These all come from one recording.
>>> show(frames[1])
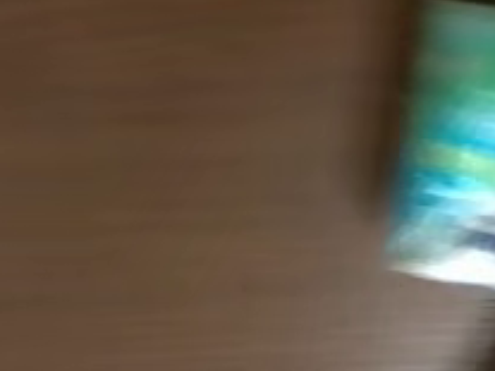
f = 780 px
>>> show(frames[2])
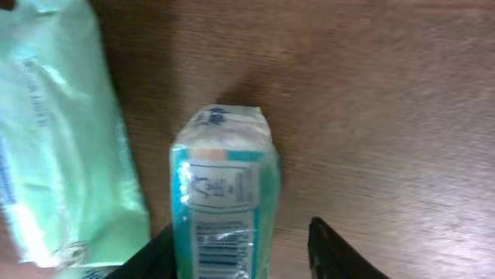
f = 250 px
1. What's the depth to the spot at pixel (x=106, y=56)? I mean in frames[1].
222 millimetres
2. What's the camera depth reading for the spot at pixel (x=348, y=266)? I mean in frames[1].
242 millimetres
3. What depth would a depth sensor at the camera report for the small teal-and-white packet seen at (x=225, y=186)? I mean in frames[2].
66 millimetres
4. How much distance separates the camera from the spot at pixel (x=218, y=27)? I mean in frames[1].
219 millimetres
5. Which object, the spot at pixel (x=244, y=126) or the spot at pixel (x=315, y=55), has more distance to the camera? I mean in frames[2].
The spot at pixel (x=315, y=55)
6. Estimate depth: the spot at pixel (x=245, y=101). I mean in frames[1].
226 millimetres
